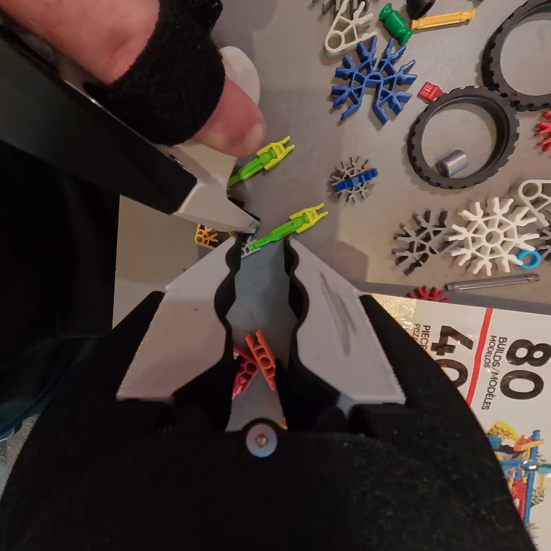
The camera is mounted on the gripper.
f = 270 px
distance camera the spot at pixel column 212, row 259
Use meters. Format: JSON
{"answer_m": 0.112}

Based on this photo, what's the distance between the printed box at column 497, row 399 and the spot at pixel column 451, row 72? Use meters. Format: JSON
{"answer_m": 0.163}

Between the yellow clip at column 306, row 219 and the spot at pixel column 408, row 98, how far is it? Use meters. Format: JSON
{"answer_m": 0.073}

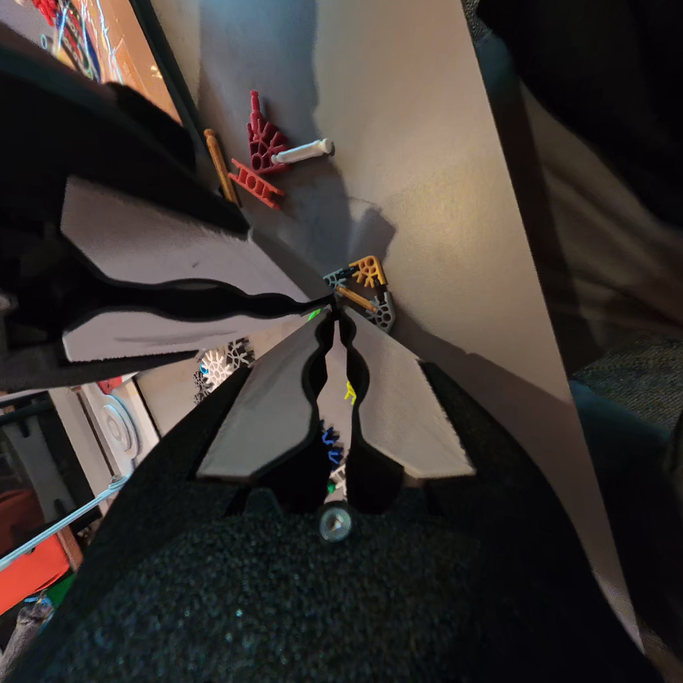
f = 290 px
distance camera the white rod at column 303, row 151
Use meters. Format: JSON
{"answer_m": 0.134}

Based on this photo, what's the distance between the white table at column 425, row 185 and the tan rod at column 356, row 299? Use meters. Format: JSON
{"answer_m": 0.057}

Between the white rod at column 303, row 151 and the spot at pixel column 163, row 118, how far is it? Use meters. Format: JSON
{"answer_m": 0.067}

